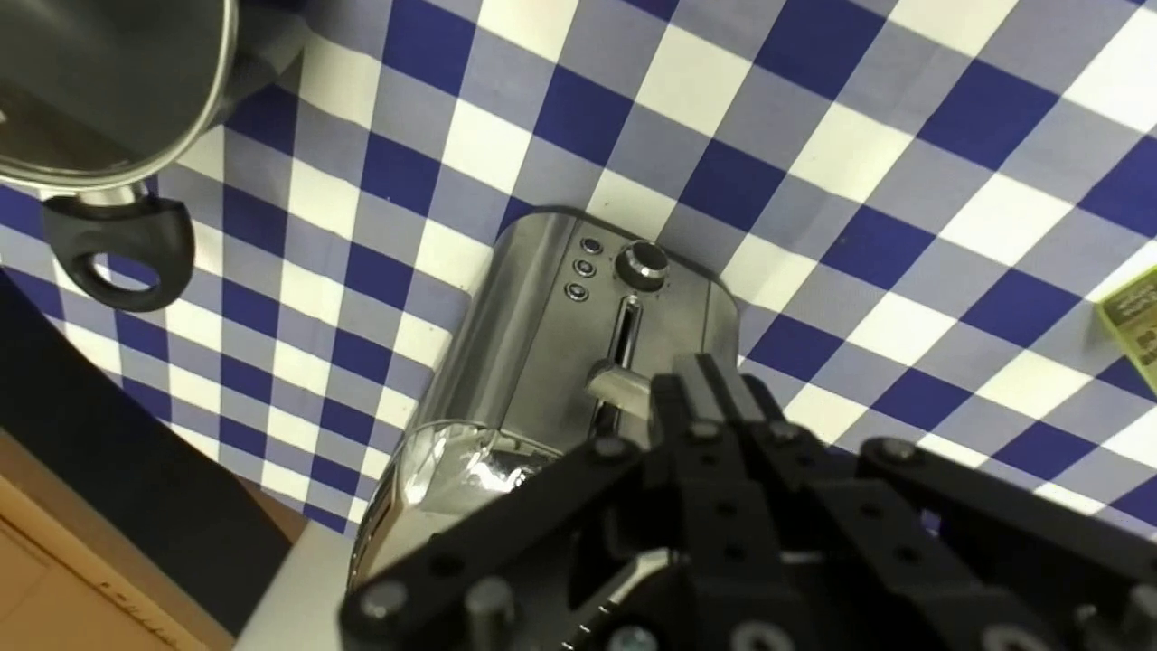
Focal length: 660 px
the round knob camera distance: 34.0 cm
width of the round knob in scene: 2.8 cm
